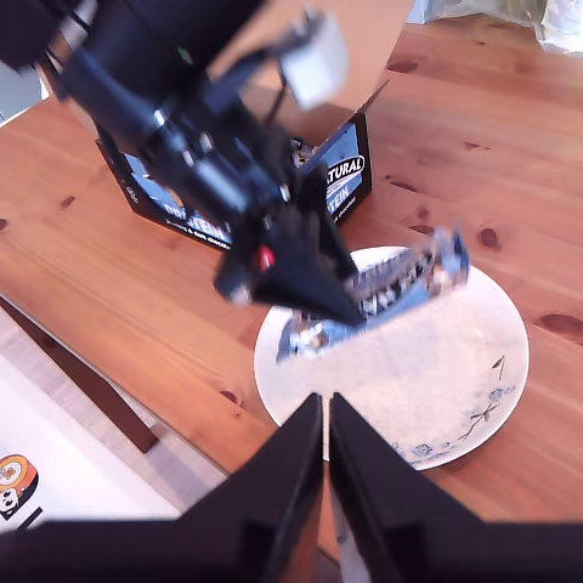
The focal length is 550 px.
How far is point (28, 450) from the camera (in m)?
0.414
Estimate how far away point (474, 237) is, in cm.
50.2
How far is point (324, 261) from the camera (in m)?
0.300
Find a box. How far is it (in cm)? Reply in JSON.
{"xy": [151, 201], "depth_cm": 55.7}
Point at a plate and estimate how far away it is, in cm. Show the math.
Position in the image: (434, 377)
Endpoints: (264, 405), (527, 352)
Apparent span = sqrt((527 - 264)^2 + (405 - 352)^2) = 268 px
Real span ≈ 18.6 cm
Distance from the camera = focal length * real span / apparent span = 550 * 18.6 / 268 = 38.2 cm
